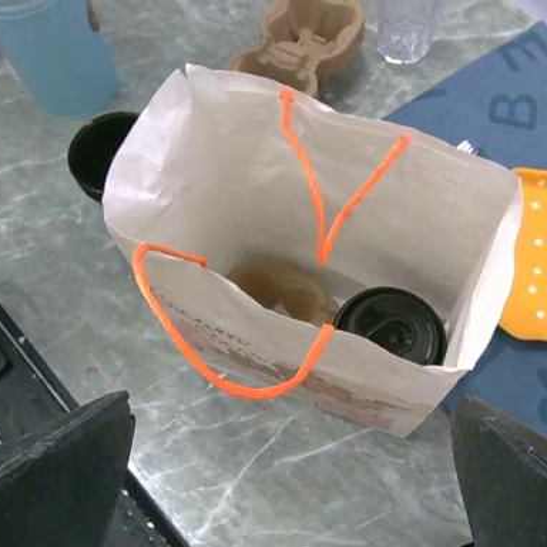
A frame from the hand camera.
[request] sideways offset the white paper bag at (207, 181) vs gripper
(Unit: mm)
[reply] Left: 67mm
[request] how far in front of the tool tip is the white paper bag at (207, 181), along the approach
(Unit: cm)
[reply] 25.2cm
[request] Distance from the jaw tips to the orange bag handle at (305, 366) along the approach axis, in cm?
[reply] 6.5cm
